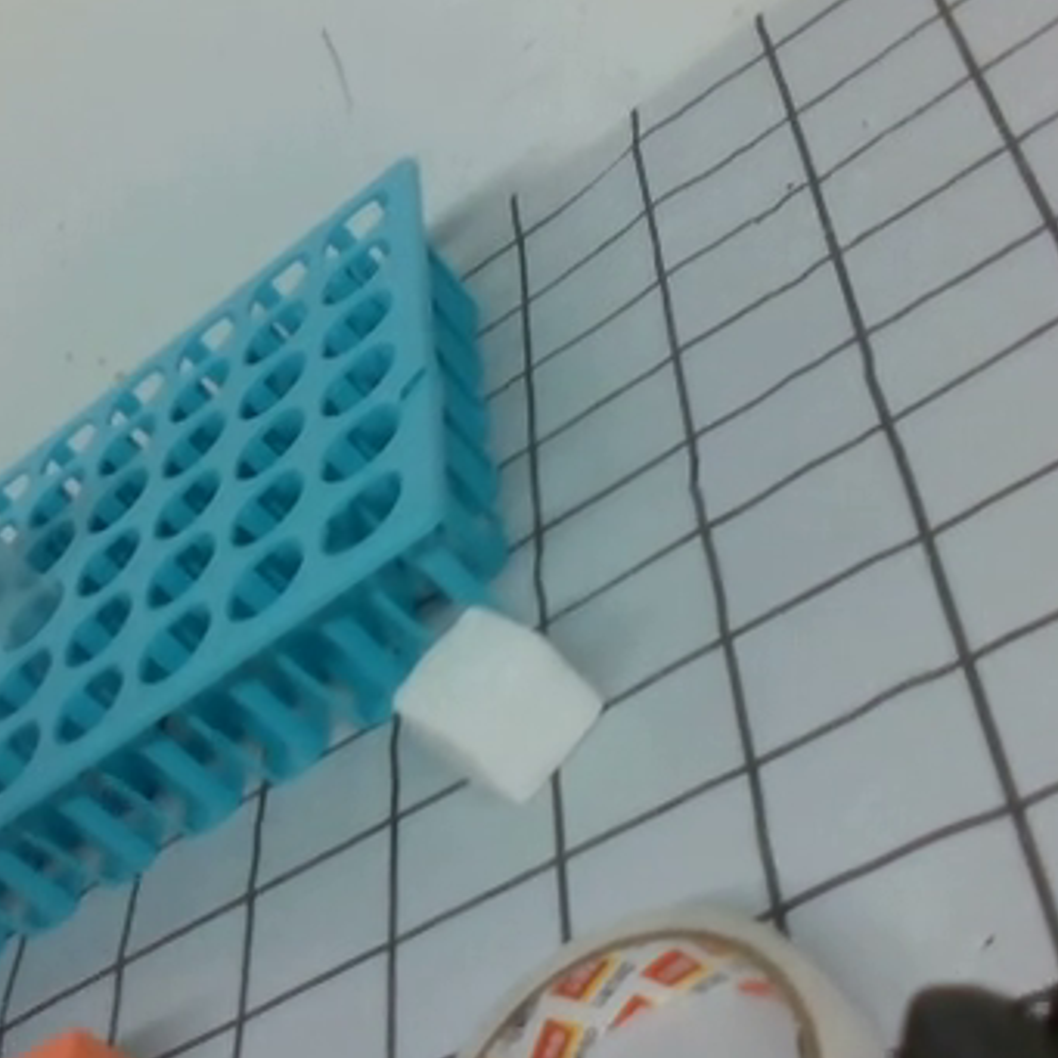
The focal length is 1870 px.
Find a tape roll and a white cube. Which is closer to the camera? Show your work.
Tape roll: at (606, 981), depth ≈ 34.4 cm
White cube: at (494, 702), depth ≈ 39.9 cm
Compare the depths: 34.4 < 39.9
Closer: tape roll
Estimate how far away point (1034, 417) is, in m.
0.374
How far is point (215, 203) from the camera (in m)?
0.627
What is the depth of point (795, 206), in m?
0.479
